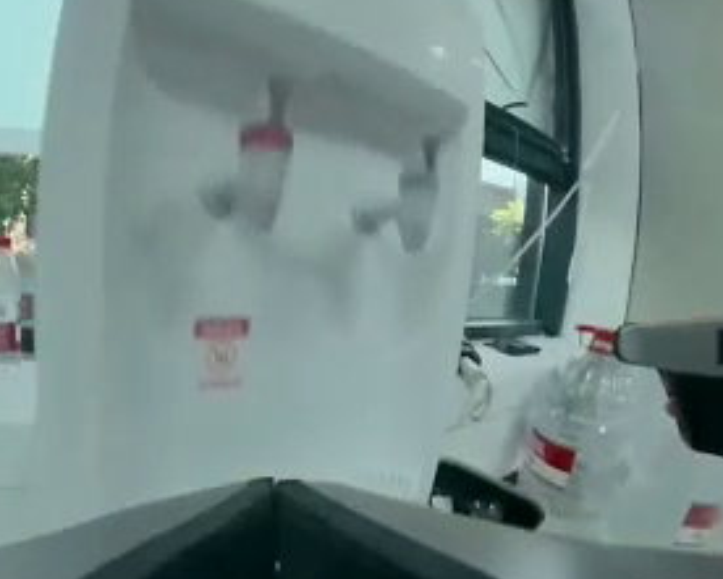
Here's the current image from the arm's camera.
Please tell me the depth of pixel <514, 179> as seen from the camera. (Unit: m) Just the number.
1.511
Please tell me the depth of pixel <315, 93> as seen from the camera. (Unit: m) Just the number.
0.223
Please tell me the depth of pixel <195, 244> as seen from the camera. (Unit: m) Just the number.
0.193
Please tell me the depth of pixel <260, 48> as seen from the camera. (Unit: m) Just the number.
0.187
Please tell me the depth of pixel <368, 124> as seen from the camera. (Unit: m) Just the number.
0.256
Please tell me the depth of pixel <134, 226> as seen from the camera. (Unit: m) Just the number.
0.166
